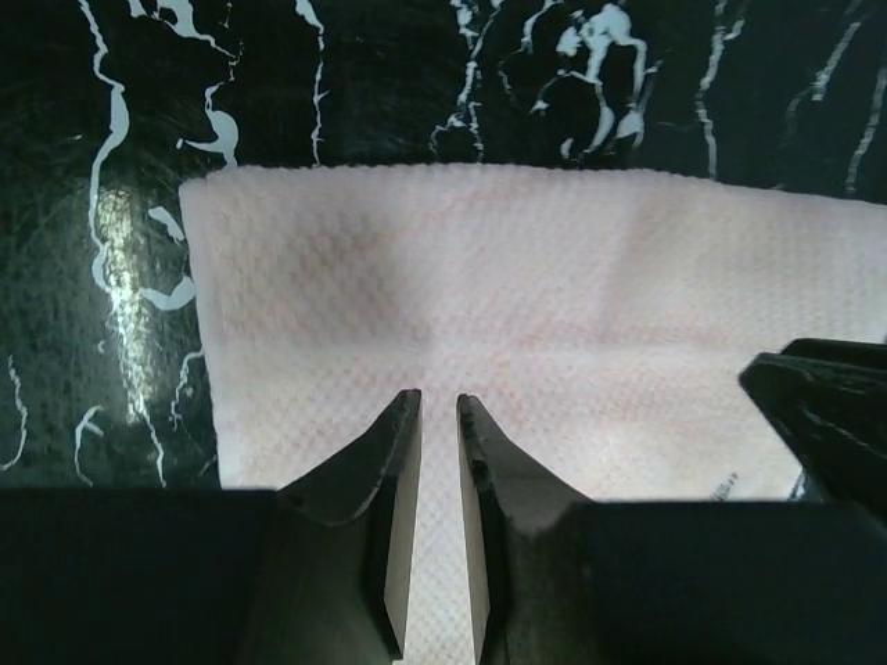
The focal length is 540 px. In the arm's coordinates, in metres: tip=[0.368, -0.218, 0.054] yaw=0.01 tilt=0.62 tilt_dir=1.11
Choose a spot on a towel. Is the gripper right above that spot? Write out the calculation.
Towel: pixel (602, 304)
Spot straight below the gripper: (407, 363)
Error right in the image ≈ 0.069 m
Error up in the image ≈ 0.017 m
Image right, in the arm's axes = (cos(yaw), sin(yaw)) = (cos(0.01), sin(0.01)) = (1.000, 0.010)
Image up, in the arm's axes = (-sin(yaw), cos(yaw)) = (-0.010, 1.000)
Move = error right × image right + error up × image up = 0.069 × (1.000, 0.010) + 0.017 × (-0.010, 1.000) = (0.069, 0.018) m
Target = tip + move = (0.368, -0.218) + (0.069, 0.018) = (0.437, -0.200) m
Length of the move = √(0.069² + 0.018²) = 0.071 m
Lined up (within 0.02 m)? 0.071 ≥ 0.02, so no
